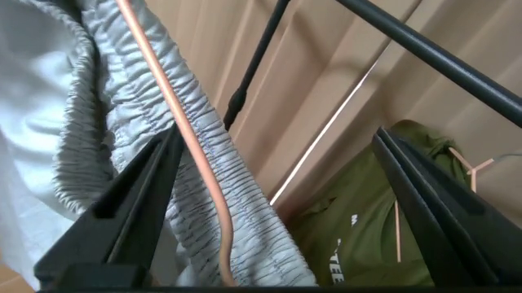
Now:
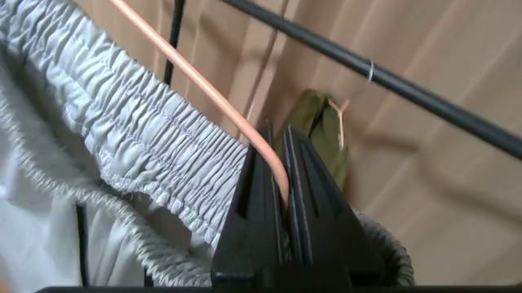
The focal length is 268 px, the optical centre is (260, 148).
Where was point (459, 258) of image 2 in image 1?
out of view
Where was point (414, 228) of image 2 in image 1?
out of view
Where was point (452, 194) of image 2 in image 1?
out of view
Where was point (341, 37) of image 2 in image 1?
[471, 64]
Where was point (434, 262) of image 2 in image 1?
out of view
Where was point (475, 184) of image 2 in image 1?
out of view
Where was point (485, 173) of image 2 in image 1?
out of view
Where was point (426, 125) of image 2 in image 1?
out of view
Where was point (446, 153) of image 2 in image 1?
out of view
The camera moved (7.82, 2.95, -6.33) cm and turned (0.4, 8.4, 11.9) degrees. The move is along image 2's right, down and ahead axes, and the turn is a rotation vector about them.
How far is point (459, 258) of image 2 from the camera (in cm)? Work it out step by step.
Match in image 1: out of view, so can't triangulate
Depth by eye ≈ 61.9 cm
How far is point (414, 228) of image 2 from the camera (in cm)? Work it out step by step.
Match in image 1: out of view, so can't triangulate
Depth by eye ≈ 65.4 cm
